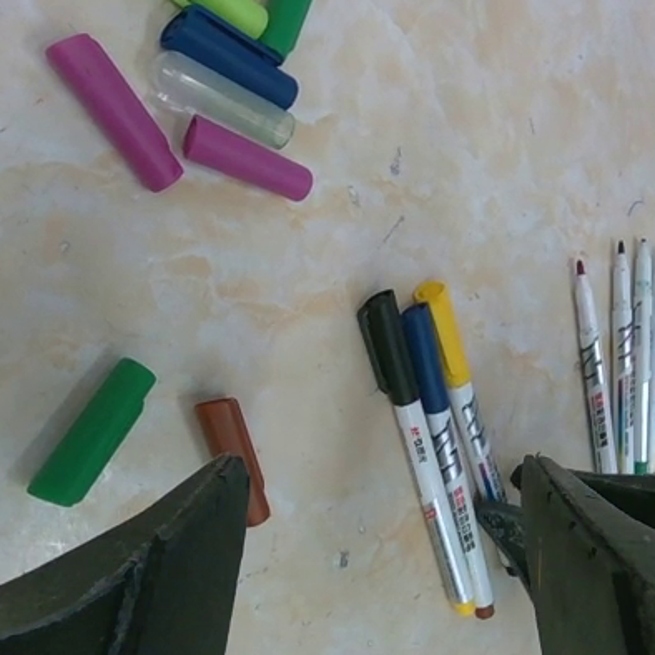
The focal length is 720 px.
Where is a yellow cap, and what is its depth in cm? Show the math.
Position in the image: (431, 295)
Endpoints: (427, 283), (466, 382)
Size in the image = √((466 − 427)² + (382 − 283)²) = 106 px
Real size ≈ 4.2 cm
Distance from the camera = focal length × real size / size in the image = 720 × 4.2 / 106 = 28.5 cm
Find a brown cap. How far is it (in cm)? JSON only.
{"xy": [221, 416], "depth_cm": 20.7}
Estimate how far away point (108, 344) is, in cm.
19.2
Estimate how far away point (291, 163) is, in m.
0.22
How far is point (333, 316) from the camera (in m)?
0.25
